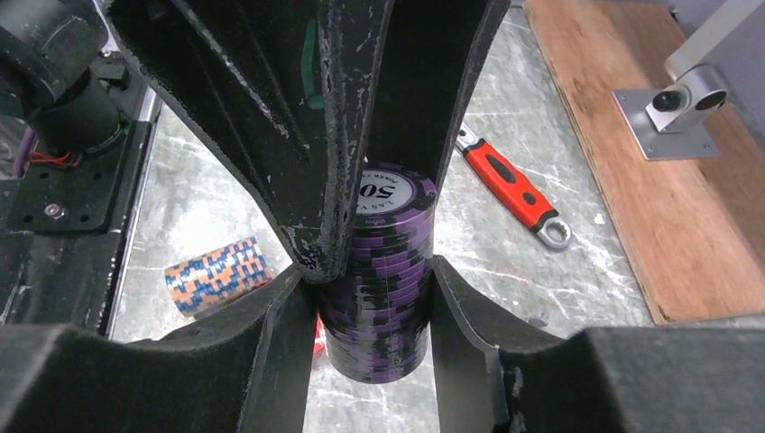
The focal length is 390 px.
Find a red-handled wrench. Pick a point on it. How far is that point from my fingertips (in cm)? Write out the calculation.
Where the fingertips would meet: pixel (374, 264), depth ≈ 14.9 cm
Red-handled wrench: pixel (505, 180), depth ≈ 38.1 cm
Ahead = object depth − fingertip depth = 38.1 − 14.9 = 23.2 cm
Right of the fingertips ≈ 11.9 cm
Down from the fingertips ≈ -5.2 cm
Straight-line distance = √(ahead² + right² + down²) = √(23.2² + 11.9² + (-5.2)²) = 26.6 cm
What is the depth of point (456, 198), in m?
0.384
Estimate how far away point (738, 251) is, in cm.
38.5
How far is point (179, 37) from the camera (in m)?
0.089
